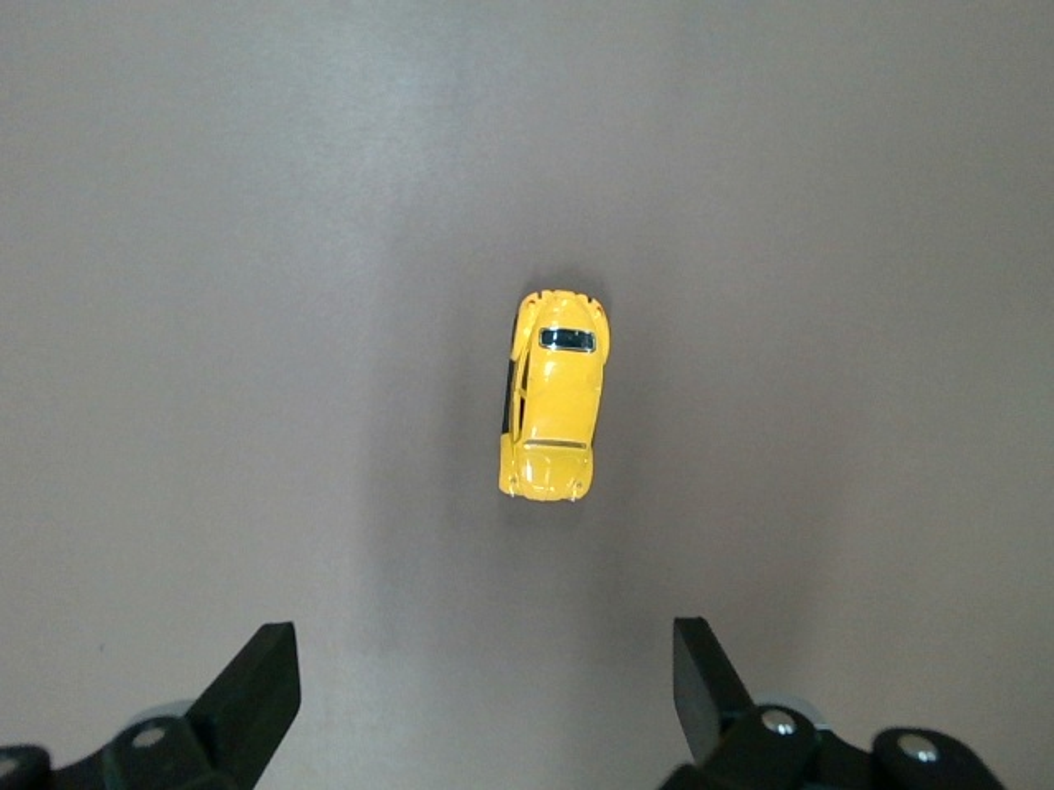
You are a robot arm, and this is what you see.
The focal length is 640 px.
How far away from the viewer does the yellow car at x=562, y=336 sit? 29.8 cm.
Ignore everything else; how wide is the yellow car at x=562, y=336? About 4.5 cm, judging by the image.
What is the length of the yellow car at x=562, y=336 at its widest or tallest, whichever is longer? It measures roughly 10.4 cm.
